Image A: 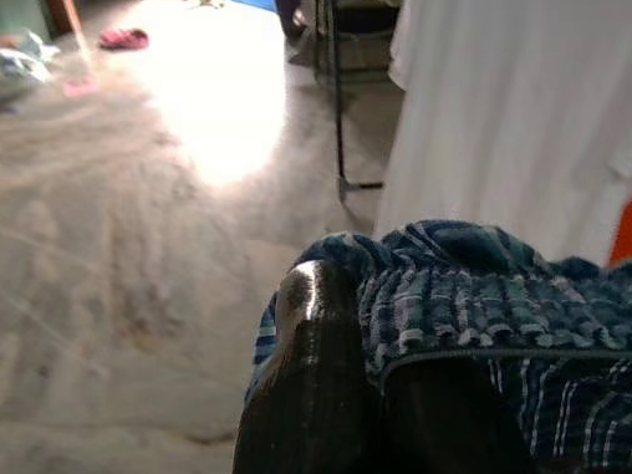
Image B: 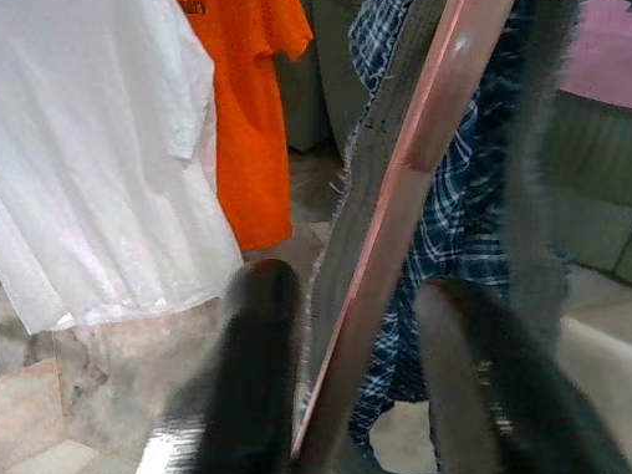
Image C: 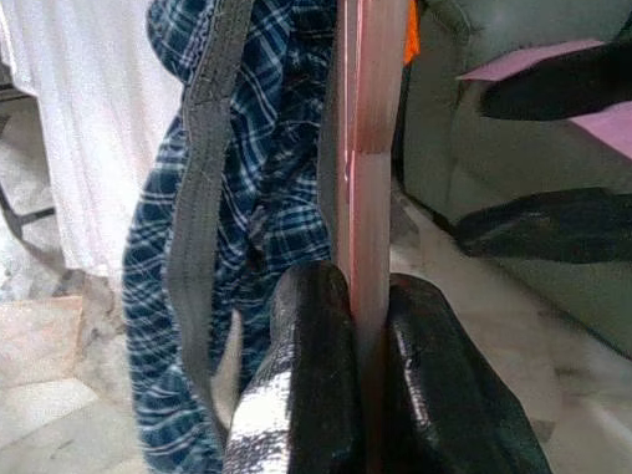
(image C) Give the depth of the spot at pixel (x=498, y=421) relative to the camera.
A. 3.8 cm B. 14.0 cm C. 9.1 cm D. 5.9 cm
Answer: D
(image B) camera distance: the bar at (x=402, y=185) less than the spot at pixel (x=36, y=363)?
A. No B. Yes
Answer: B
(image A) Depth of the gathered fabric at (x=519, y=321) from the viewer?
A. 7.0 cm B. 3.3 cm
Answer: A
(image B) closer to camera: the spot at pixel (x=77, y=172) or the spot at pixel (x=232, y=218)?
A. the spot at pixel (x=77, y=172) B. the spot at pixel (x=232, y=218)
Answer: A
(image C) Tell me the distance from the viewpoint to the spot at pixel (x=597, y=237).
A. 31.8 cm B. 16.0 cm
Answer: B
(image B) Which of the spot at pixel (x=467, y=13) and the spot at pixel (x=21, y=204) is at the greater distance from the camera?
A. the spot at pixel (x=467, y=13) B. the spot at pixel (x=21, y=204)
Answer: B
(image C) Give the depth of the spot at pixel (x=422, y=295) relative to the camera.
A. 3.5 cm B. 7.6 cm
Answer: B
